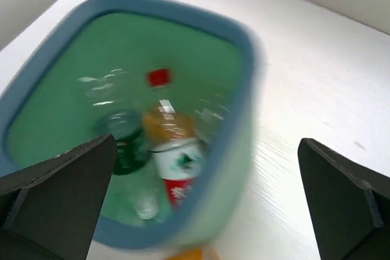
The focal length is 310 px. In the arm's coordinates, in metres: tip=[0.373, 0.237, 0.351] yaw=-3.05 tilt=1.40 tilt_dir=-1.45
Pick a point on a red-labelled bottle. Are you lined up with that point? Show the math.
Red-labelled bottle: pixel (176, 168)
Going straight down, the gripper lands at: (248, 235)
Offset right in the picture ≈ -0.082 m
Offset up in the picture ≈ 0.068 m
Picture right, in the arm's axes = (cos(yaw), sin(yaw)) = (cos(-3.05), sin(-3.05)) = (-0.996, -0.091)
Picture up, in the arm's axes = (-sin(yaw), cos(yaw)) = (0.091, -0.996)
Move = offset right · picture right + offset up · picture up = -0.082 · (-0.996, -0.091) + 0.068 · (0.091, -0.996) = (0.088, -0.060) m
Goal = tip + move = (0.373, 0.237) + (0.088, -0.060) = (0.461, 0.177) m
Length of the move = √(0.088² + (-0.060)²) = 0.107 m
Lined up (within 0.02 m)? 0.107 ≥ 0.02, so no
